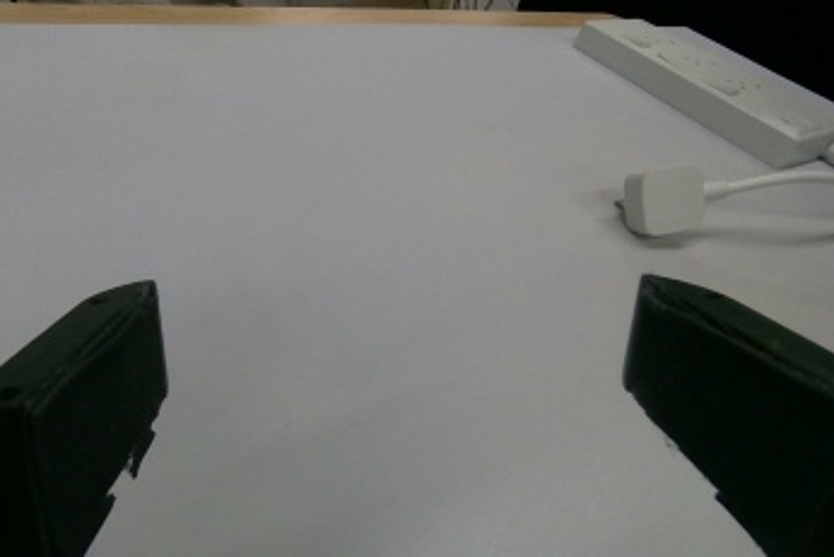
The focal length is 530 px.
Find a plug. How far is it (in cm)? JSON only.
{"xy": [664, 191], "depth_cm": 28.3}
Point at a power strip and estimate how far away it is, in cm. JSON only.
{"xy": [760, 112], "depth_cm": 39.5}
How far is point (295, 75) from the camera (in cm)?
36.6
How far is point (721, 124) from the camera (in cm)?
40.7
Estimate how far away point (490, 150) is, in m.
0.334
